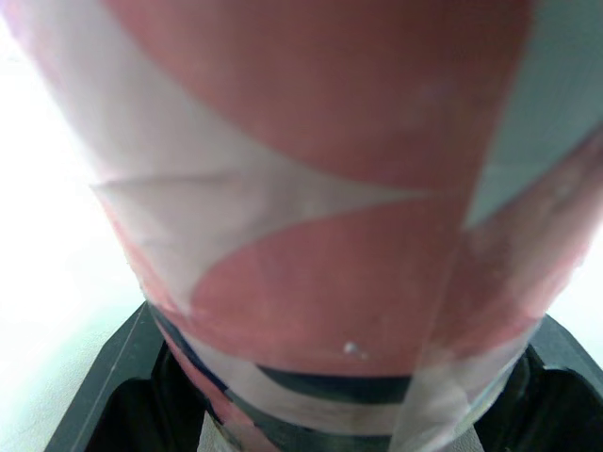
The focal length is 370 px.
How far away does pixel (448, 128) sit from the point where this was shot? I'd estimate 0.044 m.
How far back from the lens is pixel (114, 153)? 0.052 m, roughly.
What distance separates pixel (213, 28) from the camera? I'd say 0.041 m.
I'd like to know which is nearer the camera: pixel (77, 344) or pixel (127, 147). Pixel (127, 147) is nearer.
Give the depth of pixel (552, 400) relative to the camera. Close to 0.063 m.
